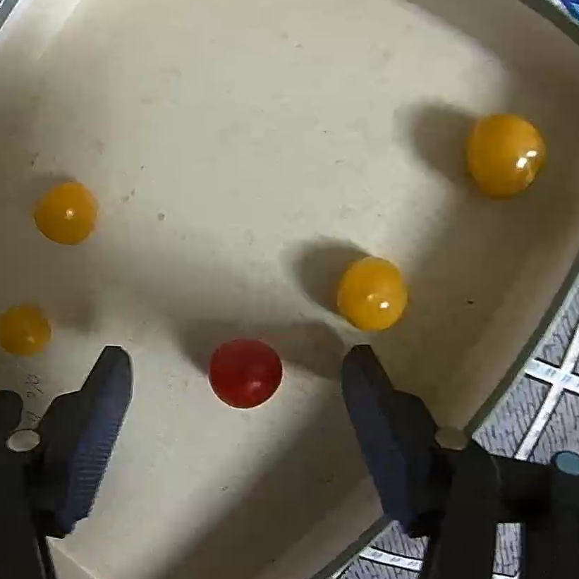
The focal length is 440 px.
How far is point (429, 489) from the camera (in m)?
0.065
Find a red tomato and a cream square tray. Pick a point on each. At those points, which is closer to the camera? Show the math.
Red tomato: pixel (246, 372), depth: about 12.1 cm
Cream square tray: pixel (246, 46), depth: about 14.2 cm
Comparison: 12.1 < 14.2
Closer to the camera: red tomato
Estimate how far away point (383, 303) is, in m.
0.112
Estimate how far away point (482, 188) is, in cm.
11.2
